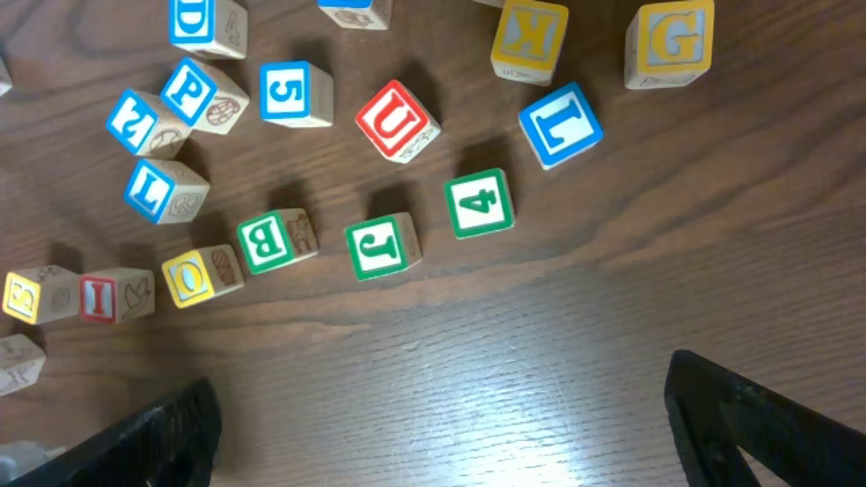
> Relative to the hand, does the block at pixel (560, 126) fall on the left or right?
Measured against the claw, the block at pixel (560, 126) lies right.
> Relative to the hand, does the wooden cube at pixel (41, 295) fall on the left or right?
Measured against the claw, the wooden cube at pixel (41, 295) lies left.
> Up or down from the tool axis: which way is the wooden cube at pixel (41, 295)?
In gripper coordinates, the vertical direction toward the wooden cube at pixel (41, 295) is down.
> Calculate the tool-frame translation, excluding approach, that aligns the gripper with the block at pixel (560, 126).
To line the gripper up with the block at pixel (560, 126) in its own frame, it should move 6.1cm right and 3.5cm up.
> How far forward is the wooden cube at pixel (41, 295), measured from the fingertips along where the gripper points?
In the gripper's forward direction, the gap from the tips to the wooden cube at pixel (41, 295) measures 17.8cm.
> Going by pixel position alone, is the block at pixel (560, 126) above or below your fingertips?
The block at pixel (560, 126) appears above the fingertips in the image.
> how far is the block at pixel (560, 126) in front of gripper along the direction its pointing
The gripper's remaining advance to be level with the block at pixel (560, 126) is 13.8cm.
